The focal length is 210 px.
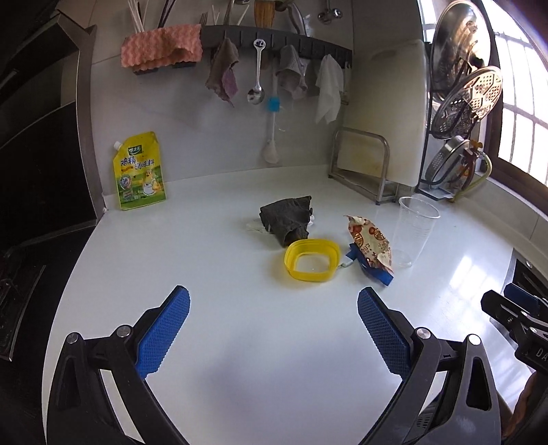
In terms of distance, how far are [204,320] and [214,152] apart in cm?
42.0

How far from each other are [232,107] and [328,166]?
0.350 m

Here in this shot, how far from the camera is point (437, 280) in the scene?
0.249 meters

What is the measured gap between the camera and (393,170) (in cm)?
41.4

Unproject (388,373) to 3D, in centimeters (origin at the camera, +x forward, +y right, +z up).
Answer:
(14.4, 11.0, -14.0)

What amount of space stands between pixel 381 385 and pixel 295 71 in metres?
0.540

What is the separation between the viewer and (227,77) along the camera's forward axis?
33.7 centimetres

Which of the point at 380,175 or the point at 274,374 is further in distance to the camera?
the point at 380,175

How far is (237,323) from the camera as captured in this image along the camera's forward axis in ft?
0.664

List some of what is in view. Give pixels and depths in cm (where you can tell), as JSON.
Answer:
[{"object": "cutting board rack", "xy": [386, 162], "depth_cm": 41.8}, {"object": "stove", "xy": [21, 274]}, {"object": "clear plastic cup", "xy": [413, 231]}, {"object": "yellow plastic lid", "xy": [312, 260], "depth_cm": 29.4}, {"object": "yellow seasoning pouch", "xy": [139, 171], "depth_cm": 41.8}, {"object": "white counter", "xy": [240, 342], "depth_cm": 18.3}]

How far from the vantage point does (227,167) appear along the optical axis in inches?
20.75

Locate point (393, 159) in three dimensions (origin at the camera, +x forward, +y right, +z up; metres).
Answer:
(0.408, 0.273, 0.159)

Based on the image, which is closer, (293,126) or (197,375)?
(197,375)

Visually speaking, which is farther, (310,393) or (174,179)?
(174,179)

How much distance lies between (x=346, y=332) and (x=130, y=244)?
35.9 centimetres

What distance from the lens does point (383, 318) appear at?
0.259 ft

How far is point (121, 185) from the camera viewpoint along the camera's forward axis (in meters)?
0.405

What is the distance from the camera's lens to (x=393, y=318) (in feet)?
0.246
